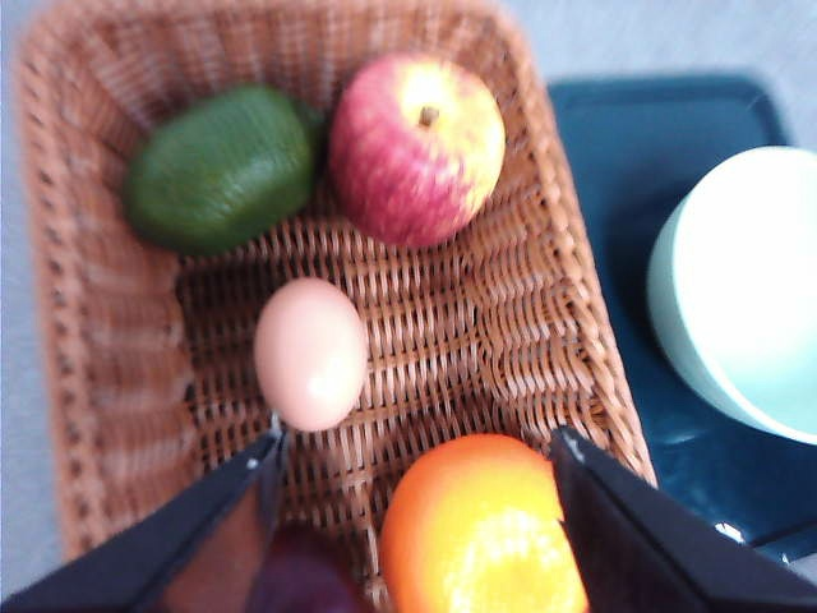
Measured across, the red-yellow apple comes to 7 cm.
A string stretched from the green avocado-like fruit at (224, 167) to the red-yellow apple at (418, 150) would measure 7 cm.
